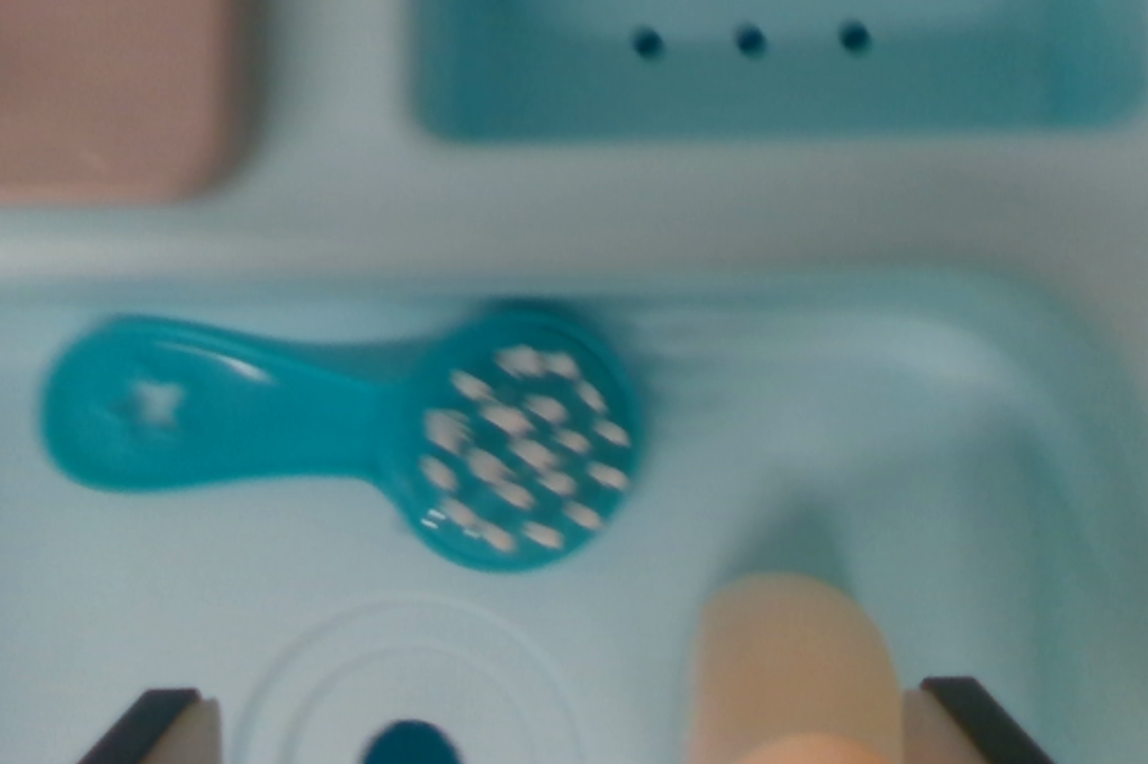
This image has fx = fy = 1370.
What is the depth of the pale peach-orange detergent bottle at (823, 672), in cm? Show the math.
Actual size ≈ 2.7 cm
Edge pixels: (697, 672), (895, 672)
Apparent size = 895 - 697 = 198 px
Distance from the camera = focal length · actual size / apparent size = 1370 · 2.7 / 198 = 18.7 cm
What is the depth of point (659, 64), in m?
0.213
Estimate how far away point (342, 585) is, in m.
0.233
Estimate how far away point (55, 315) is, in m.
0.230
